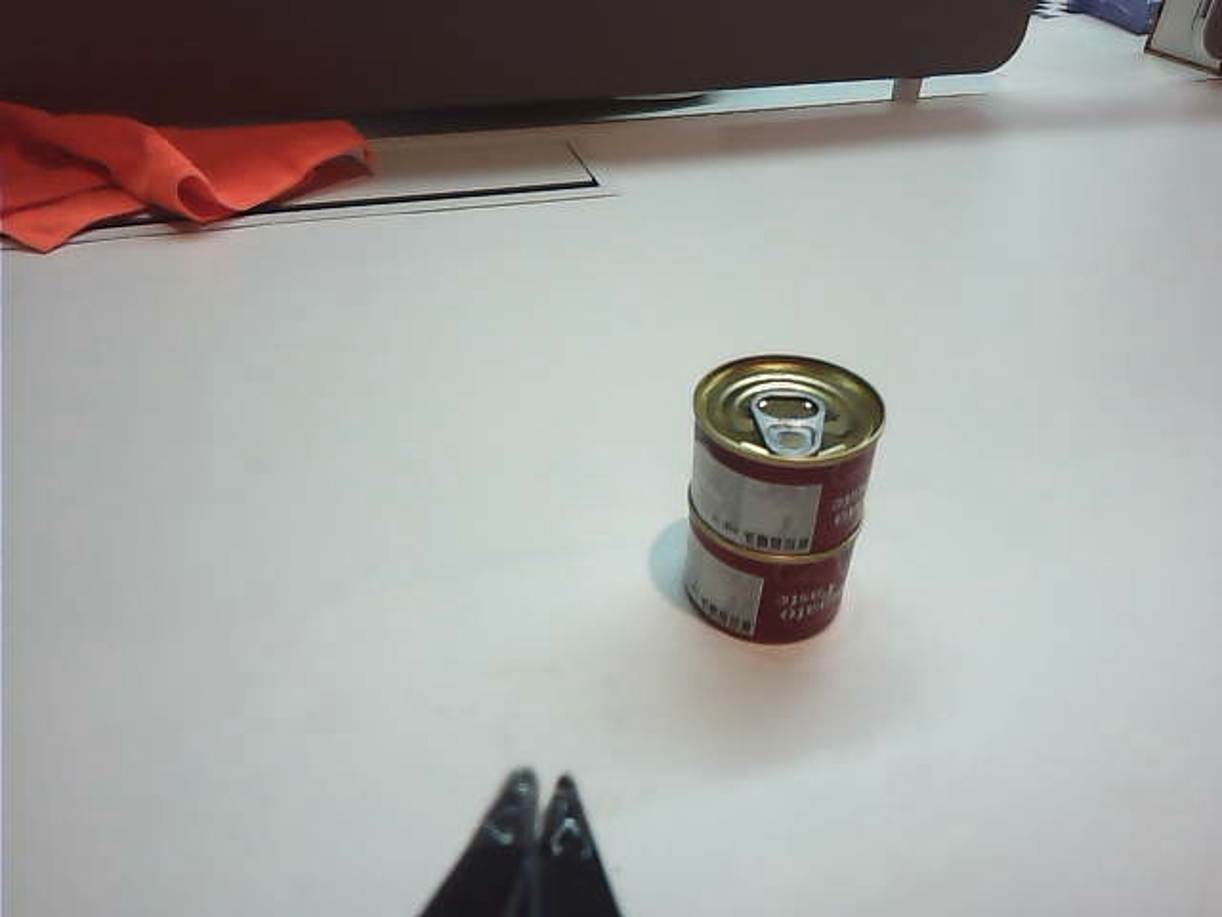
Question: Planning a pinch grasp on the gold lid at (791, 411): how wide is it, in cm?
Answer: Roughly 5.1 cm.

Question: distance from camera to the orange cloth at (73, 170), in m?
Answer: Roughly 0.570 m.

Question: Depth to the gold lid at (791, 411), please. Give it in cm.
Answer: Roughly 24.1 cm.

